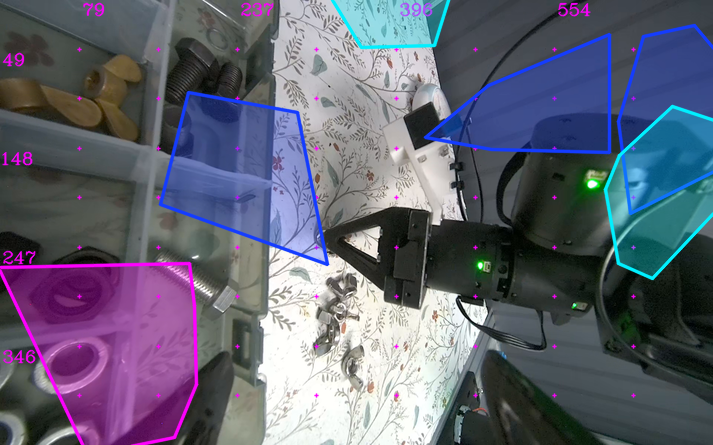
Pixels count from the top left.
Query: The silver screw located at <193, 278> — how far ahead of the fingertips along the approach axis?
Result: ~65 mm
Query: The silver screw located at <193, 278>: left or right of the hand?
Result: left
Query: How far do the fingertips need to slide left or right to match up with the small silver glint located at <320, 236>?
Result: 33 mm to the left
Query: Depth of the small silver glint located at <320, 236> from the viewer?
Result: ~250 mm
